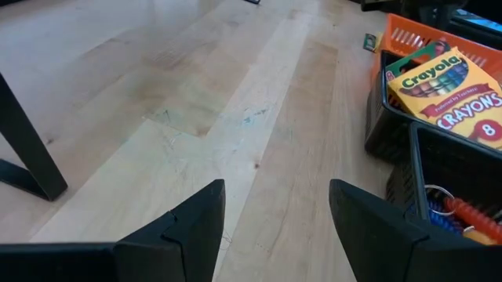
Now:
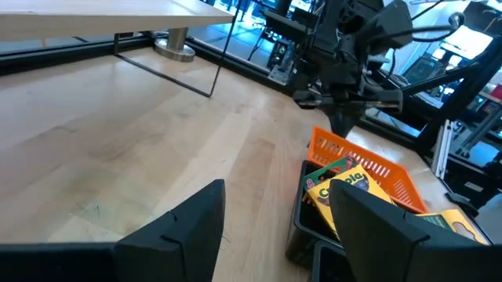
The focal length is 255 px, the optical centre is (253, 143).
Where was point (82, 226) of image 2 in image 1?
[156, 128]
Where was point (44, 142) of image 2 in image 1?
[103, 53]
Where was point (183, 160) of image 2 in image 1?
[242, 67]
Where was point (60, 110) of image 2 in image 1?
[110, 24]
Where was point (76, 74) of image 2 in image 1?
out of view
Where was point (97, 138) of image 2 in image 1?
[152, 48]
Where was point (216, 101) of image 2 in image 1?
[266, 8]
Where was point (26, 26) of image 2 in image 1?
out of view
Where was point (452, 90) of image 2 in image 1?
out of view
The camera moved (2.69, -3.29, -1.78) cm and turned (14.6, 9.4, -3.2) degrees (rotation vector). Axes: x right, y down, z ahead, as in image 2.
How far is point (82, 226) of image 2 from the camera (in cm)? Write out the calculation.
Match in image 1: (156, 128)
Lens distortion: small
With the camera's turn undone = (156, 128) rotated by (-14.6, -9.4, 3.2) degrees = (101, 188)
Parallax in y = 188 - 226 = -38 px
Pixels from centre = 188 - 143 = 45 px
Depth = (focal length * move down - pixels from centre * move ahead) / parallax = (255 * (-3.29) - 45 * (-1.78)) / (-38) = (-838.95 - (-80.1)) / (-38) = -758.85 / (-38) = 20.0 cm
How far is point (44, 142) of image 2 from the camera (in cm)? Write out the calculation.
Match in image 1: (103, 53)
Lens distortion: small
With the camera's turn undone = (103, 53) rotated by (-14.6, -9.4, 3.2) degrees = (56, 106)
Parallax in y = 106 - 142 = -36 px
Pixels from centre = 106 - 143 = -37 px
Depth = (focal length * move down - pixels from centre * move ahead) / parallax = (255 * (-3.29) - (-37) * (-1.78)) / (-36) = (-838.95 - 65.86) / (-36) = -904.81 / (-36) = 25.1 cm
